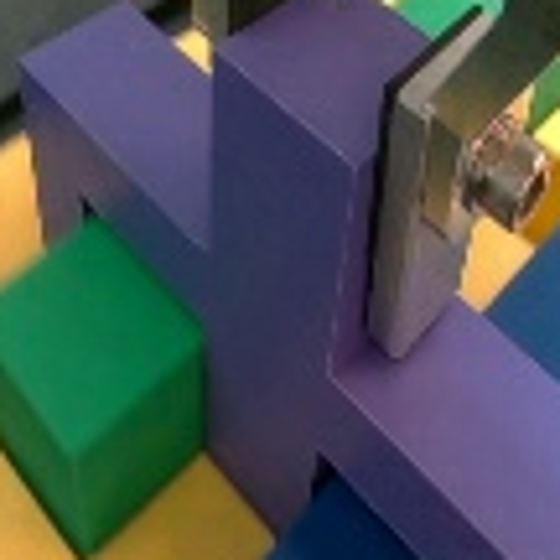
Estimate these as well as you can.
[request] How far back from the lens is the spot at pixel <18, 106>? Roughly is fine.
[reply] Somewhere near 336 mm.
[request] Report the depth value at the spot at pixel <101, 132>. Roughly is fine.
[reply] It's roughly 174 mm from the lens.
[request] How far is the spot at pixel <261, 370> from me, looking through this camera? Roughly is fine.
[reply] It's 156 mm away.
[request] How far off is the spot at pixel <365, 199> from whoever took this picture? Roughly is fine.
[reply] Depth: 122 mm.
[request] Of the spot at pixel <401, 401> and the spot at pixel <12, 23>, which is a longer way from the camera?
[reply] Probably the spot at pixel <12, 23>.
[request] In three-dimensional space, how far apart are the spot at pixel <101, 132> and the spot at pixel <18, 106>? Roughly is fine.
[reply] Looks like 179 mm.
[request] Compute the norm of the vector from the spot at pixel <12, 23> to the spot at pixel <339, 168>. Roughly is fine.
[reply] Roughly 248 mm.
